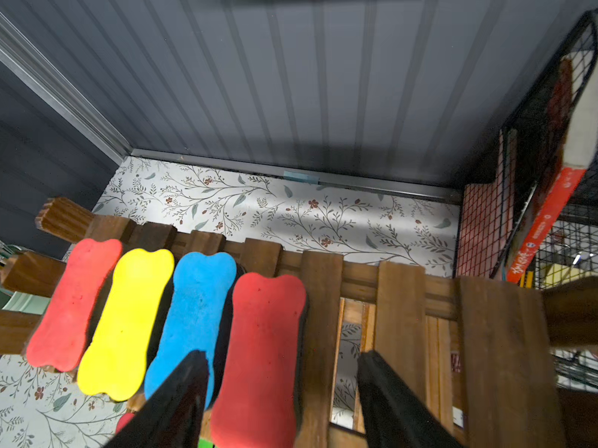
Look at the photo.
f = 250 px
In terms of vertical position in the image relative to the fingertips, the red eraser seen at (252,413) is further down.
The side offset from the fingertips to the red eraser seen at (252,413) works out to 14 millimeters to the left.
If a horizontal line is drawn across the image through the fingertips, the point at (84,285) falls above it.
